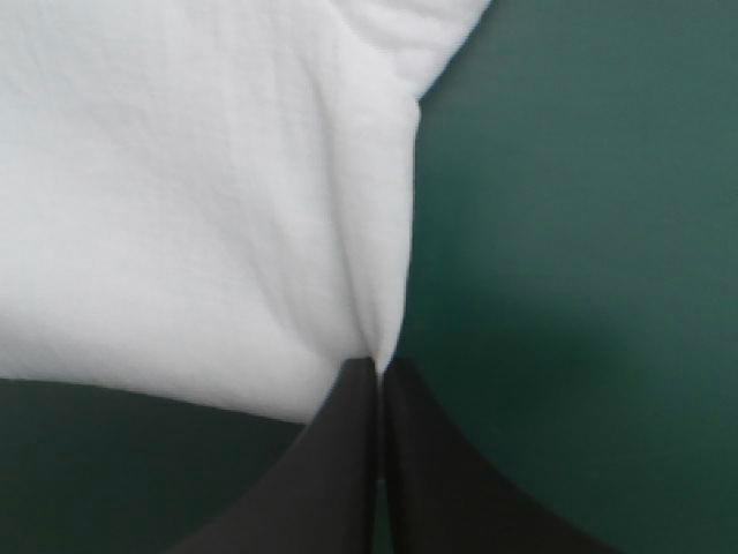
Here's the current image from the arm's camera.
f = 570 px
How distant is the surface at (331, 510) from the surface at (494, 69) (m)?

0.104

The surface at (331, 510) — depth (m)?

0.068

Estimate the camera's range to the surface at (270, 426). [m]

0.147

